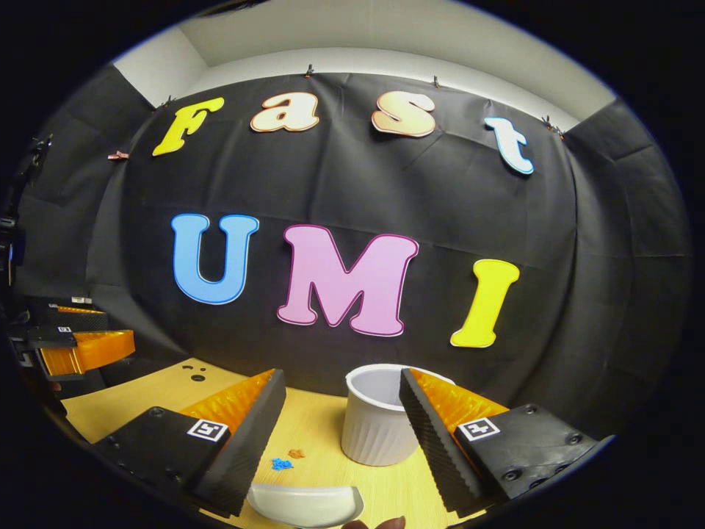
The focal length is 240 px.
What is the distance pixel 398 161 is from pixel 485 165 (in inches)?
11.18

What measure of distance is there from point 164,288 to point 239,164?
58.4 cm

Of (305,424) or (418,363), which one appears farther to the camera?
(418,363)

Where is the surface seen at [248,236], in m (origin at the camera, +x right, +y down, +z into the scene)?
(-0.301, -0.095, 0.633)

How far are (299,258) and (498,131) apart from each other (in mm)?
835

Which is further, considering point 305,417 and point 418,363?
point 418,363

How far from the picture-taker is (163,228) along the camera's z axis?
25.59 inches

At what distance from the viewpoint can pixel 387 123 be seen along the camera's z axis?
0.595m

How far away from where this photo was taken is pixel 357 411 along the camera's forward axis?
36.5 cm

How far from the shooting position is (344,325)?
650mm

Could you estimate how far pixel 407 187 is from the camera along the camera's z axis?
0.603 meters

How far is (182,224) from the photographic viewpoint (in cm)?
63.3

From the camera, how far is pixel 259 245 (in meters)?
0.640

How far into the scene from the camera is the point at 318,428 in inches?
19.27

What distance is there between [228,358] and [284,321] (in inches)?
12.24

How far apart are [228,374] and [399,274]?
753 millimetres

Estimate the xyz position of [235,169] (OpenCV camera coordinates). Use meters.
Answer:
(-0.361, -0.340, 0.613)

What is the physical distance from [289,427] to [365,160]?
2.827ft

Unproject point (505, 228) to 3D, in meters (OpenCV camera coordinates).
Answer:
(0.464, -0.127, 0.597)

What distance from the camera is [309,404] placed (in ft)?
2.038
